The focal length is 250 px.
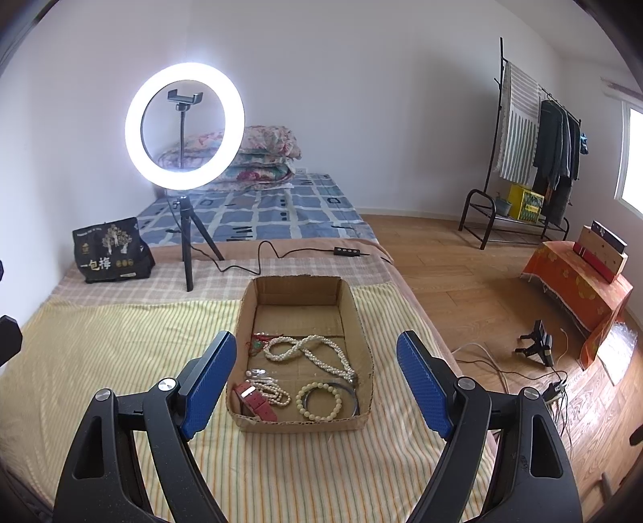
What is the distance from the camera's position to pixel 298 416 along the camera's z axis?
0.275 metres

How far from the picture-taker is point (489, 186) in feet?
5.258

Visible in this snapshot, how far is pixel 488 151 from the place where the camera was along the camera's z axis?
5.176ft

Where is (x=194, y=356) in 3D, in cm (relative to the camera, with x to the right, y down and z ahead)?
(-19.4, 14.2, 34.2)

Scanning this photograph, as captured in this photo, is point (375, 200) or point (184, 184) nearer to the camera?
point (184, 184)

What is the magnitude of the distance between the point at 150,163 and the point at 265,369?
0.448 meters

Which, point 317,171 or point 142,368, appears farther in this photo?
point 317,171

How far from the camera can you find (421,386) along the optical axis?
0.273 feet

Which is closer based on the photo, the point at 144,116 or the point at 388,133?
the point at 144,116

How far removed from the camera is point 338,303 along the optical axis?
0.450 m

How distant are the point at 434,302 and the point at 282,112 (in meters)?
1.423

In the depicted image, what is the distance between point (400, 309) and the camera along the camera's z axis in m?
0.457

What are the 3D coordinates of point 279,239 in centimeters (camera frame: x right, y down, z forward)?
(-10.6, -7.8, 69.2)

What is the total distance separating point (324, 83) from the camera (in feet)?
4.205

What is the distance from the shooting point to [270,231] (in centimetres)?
77.5

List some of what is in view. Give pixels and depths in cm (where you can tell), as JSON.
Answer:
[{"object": "shallow open cardboard box", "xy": [364, 354], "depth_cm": 31.5}, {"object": "long white bead necklace", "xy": [310, 354]}, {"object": "cream bead bracelet", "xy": [320, 402]}, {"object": "red watch strap", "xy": [255, 404], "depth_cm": 23.5}]

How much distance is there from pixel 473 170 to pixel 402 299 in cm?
188.8

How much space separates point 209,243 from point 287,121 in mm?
1245
